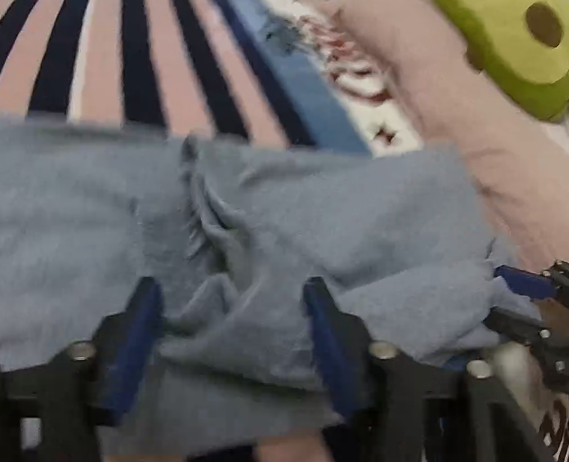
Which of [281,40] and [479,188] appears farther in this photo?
[281,40]

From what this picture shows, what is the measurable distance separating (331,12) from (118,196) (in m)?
0.514

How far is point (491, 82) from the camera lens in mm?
443

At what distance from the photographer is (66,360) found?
67 mm

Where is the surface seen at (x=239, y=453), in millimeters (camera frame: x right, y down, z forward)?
(-16, 101, 130)

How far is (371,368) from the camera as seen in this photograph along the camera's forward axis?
0.080 metres

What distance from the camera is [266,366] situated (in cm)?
14.6

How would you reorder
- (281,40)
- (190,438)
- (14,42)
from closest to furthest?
1. (190,438)
2. (14,42)
3. (281,40)

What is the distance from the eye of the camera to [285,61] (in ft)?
1.163

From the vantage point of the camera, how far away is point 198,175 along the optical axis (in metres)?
0.194

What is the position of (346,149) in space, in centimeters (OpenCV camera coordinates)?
(5.7, -7.2, 30.0)

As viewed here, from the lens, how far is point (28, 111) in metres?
0.178

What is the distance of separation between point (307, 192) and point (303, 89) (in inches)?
6.71

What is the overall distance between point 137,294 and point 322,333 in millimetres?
59

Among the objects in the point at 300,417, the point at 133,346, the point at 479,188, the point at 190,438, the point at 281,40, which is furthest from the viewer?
the point at 281,40

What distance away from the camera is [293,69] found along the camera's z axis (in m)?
0.351

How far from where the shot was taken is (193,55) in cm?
29.4

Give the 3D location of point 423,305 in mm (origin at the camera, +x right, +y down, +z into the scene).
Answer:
(77, 42, 174)

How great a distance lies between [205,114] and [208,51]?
11.0 centimetres

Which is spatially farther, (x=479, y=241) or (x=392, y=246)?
(x=479, y=241)

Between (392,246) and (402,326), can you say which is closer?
(402,326)

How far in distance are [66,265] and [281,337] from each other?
0.104m

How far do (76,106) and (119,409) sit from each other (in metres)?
0.217
